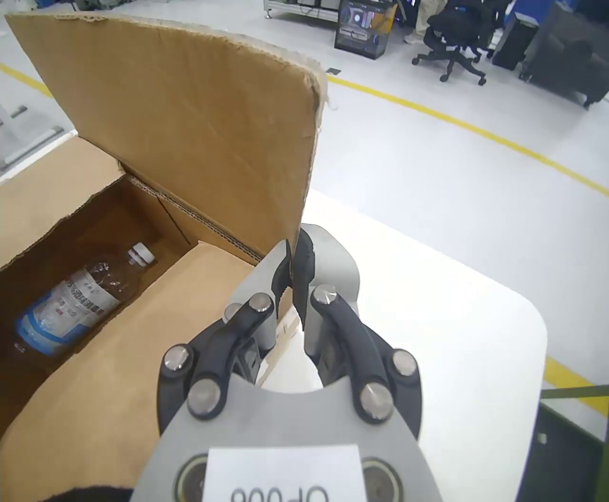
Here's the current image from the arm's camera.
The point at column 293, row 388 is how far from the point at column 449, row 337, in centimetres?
20.5 cm

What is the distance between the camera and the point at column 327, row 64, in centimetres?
198.0 cm

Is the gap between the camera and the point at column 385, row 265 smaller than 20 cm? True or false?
False

